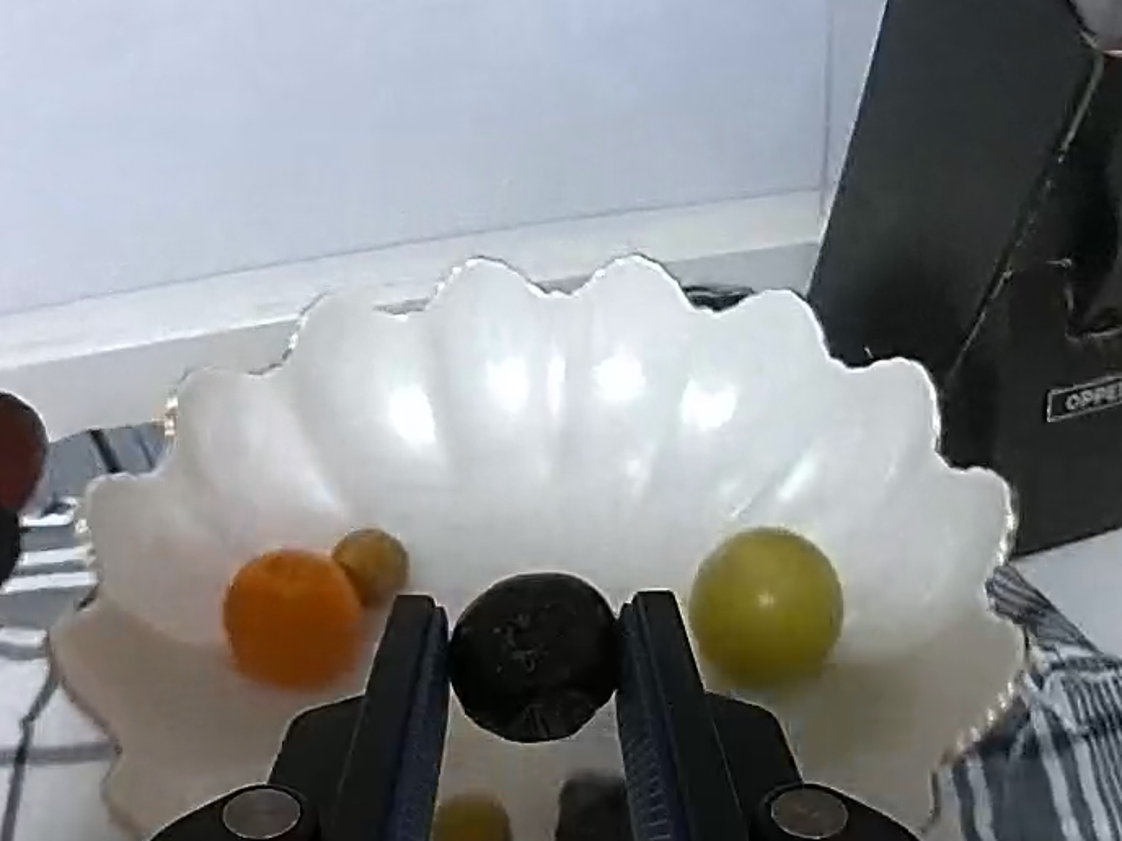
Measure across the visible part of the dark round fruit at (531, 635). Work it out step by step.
Physical span: about 2.1 cm
Opposite edges: (527, 574), (540, 740)
Span in pixels = sqrt((540 - 527)^2 + (740 - 574)^2) = 167 px
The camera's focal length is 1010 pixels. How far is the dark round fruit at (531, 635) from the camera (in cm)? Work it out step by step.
Distance = focal length * physical span / span in pixels = 1010 * 2.1 / 167 = 12.7 cm
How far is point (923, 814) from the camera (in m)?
0.191
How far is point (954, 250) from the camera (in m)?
0.299
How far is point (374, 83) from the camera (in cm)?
39.2
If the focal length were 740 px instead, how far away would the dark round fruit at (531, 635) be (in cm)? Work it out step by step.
Distance = focal length * physical span / span in pixels = 740 * 2.1 / 167 = 9.3 cm
